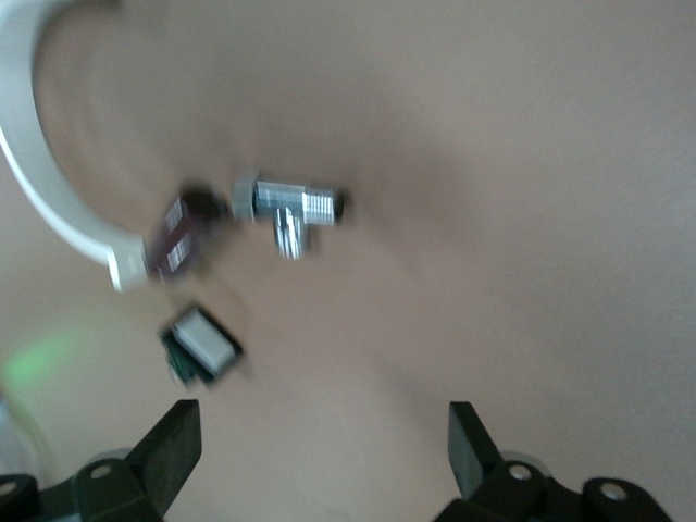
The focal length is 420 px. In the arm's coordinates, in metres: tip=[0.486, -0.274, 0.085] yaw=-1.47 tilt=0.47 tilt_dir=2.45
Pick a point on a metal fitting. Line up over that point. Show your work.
Metal fitting: pixel (296, 207)
Where the gripper would land: (387, 311)
Offset right in the picture ≈ -0.043 m
Offset up in the picture ≈ 0.065 m
Picture right, in the arm's axes = (cos(yaw), sin(yaw)) = (cos(-1.47), sin(-1.47)) = (0.101, -0.995)
Picture up, in the arm's axes = (-sin(yaw), cos(yaw)) = (0.995, 0.101)
Move = offset right × picture right + offset up × picture up = -0.043 × (0.101, -0.995) + 0.065 × (0.995, 0.101) = (0.060, 0.049) m
Target = tip + move = (0.486, -0.274) + (0.060, 0.049) = (0.546, -0.225) m
Length of the move = √(0.060² + 0.049²) = 0.077 m
Already lined up (within 0.02 m)? 0.077 ≥ 0.02, so no
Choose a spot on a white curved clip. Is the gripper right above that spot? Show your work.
White curved clip: pixel (100, 239)
Where the gripper would land: (387, 311)
Offset right in the picture ≈ -0.200 m
Offset up in the picture ≈ 0.027 m
Picture right, in the arm's axes = (cos(yaw), sin(yaw)) = (cos(-1.47), sin(-1.47)) = (0.101, -0.995)
Picture up, in the arm's axes = (-sin(yaw), cos(yaw)) = (0.995, 0.101)
Move = offset right × picture right + offset up × picture up = -0.200 × (0.101, -0.995) + 0.027 × (0.995, 0.101) = (0.007, 0.202) m
Target = tip + move = (0.486, -0.274) + (0.007, 0.202) = (0.493, -0.072) m
Length of the move = √(0.007² + 0.202²) = 0.202 m
Lined up (within 0.02 m)? 0.202 ≥ 0.02, so no
